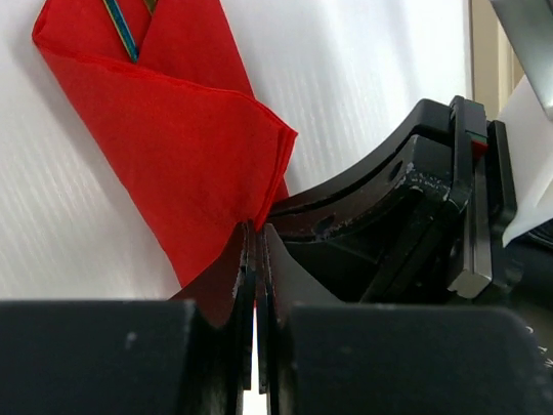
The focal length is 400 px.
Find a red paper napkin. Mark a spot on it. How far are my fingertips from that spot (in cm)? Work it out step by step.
Where the fingertips would meet: pixel (254, 237), depth: about 14.9 cm
Red paper napkin: pixel (199, 154), depth: about 13.7 cm
Forward = object depth - fingertip depth = 13.7 - 14.9 = -1.2 cm
Right of the fingertips: about -1.8 cm
Down from the fingertips: about -3.0 cm
Total distance = sqrt(forward^2 + right^2 + down^2) = sqrt((-1.2)^2 + (-1.8)^2 + (-3.0)^2) = 3.7 cm
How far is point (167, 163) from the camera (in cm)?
14.3
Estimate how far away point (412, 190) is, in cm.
10.7
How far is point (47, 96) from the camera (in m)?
0.16
